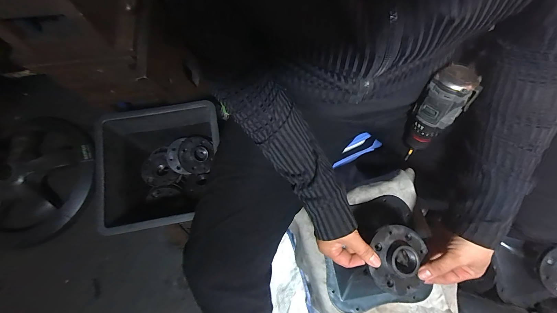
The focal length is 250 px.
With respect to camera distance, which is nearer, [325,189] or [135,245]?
[325,189]

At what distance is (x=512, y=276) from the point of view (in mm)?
495

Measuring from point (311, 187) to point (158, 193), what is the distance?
46.2 centimetres

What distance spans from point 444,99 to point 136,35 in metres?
0.570

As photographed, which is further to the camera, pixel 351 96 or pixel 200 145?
pixel 200 145

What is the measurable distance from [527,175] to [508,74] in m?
0.126

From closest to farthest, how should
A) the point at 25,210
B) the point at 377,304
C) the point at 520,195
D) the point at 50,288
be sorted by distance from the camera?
the point at 520,195
the point at 377,304
the point at 50,288
the point at 25,210

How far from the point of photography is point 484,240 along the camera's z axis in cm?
33.1

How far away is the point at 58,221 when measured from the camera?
0.741 meters

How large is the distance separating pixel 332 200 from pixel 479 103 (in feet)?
0.770

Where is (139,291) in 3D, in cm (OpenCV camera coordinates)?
(-38.4, 37.3, 70.5)

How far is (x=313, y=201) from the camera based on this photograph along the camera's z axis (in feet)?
1.166

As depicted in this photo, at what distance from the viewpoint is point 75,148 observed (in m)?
0.818

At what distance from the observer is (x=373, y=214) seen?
48.0 cm

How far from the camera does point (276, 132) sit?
0.352 meters

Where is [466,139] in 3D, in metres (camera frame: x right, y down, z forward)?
(0.266, -0.024, 0.360)

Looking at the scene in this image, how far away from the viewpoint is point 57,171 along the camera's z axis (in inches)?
30.80

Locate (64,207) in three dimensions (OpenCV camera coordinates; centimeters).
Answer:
(-61.6, 14.7, 73.3)

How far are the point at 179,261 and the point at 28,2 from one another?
25.72 inches

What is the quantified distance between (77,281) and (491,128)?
3.153 ft

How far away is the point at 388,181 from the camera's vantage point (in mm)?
508

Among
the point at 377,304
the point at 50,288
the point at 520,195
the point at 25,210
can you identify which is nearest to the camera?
the point at 520,195

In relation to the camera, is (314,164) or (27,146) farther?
(27,146)
